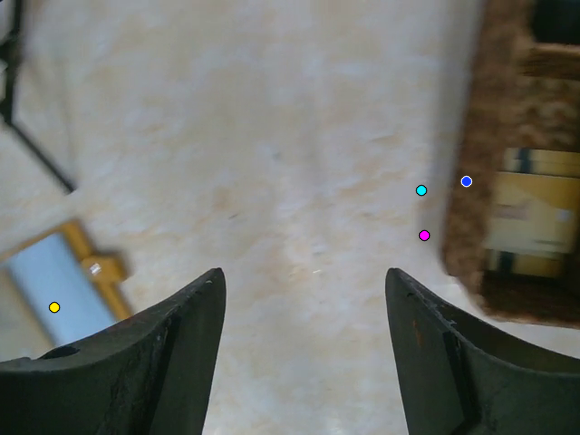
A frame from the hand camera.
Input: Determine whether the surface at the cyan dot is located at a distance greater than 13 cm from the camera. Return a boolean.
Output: true
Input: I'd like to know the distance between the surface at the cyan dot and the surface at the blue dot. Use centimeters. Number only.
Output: 4.0
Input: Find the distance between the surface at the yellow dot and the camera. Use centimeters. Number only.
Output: 35.0
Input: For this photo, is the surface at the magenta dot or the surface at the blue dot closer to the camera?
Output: surface at the blue dot
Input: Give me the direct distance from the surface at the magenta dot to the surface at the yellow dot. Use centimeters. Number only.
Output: 31.9
